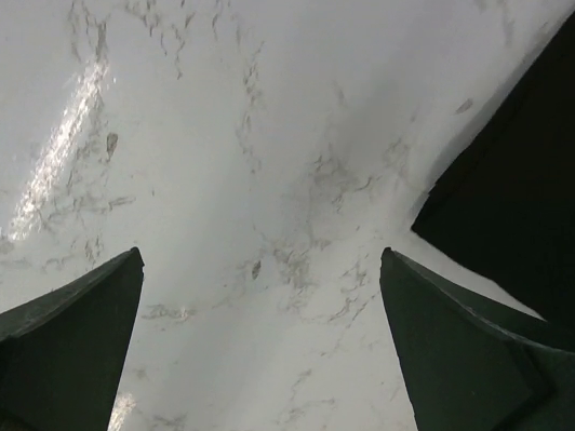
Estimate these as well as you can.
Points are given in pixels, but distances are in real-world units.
### Based on this photo, what's the distance between pixel 437,190 and pixel 55,344? Round it.
0.24 m

### In terms of distance from the camera, does pixel 574,267 exceed pixel 413,422? Return a boolean.
false

### How far apart are pixel 364,182 and pixel 574,267 in real space, point to point? Round it.
0.15 m

### how far apart pixel 564,103 and pixel 413,422
Round it.
0.25 m

### Tell me how far into the scene pixel 168,21 sits, measured from the camera. Round it.
0.25 m

### is pixel 364,182 more distant from the lens than pixel 55,344
Return a boolean.
true

### Estimate the camera's range to pixel 437,190. Round it.
0.27 m

